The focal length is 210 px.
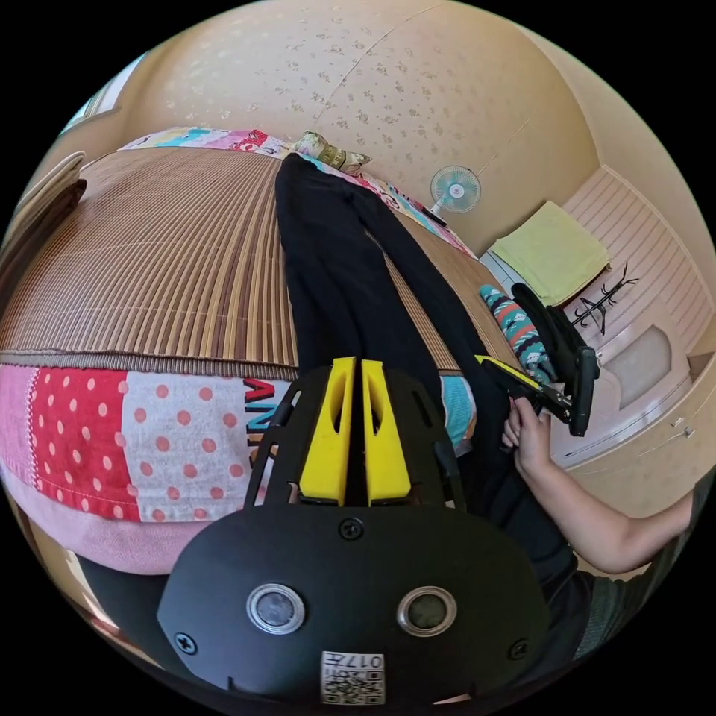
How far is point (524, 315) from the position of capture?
1.922 ft

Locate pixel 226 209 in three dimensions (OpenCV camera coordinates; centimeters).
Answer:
(-22.3, -26.1, 25.2)

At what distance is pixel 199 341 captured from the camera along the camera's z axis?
0.464 ft

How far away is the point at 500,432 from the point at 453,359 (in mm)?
145

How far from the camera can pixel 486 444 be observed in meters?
0.283

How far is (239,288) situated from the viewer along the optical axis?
0.190m

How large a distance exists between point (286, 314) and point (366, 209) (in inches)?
20.17

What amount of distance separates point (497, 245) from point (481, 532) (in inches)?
110.59

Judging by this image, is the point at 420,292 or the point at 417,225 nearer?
the point at 420,292

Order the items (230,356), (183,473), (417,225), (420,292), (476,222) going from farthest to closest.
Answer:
(476,222) > (417,225) > (420,292) > (230,356) > (183,473)

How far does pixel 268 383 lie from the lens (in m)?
0.162

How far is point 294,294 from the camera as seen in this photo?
0.213 meters

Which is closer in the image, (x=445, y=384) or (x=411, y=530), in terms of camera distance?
(x=411, y=530)

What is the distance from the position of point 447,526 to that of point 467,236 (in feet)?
8.519

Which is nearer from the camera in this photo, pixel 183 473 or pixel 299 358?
pixel 183 473

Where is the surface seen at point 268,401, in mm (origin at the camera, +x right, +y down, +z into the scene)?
(-72, 28, 156)

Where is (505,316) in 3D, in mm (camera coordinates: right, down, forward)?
(513, -172, 626)

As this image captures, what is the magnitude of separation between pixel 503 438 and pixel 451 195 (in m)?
1.766

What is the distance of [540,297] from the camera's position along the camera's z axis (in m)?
1.568

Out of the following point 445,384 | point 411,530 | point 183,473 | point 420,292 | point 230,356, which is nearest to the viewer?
point 411,530

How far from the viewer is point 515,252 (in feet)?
5.700

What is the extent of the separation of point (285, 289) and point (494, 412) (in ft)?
1.133

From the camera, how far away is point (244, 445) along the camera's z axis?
5.32 inches
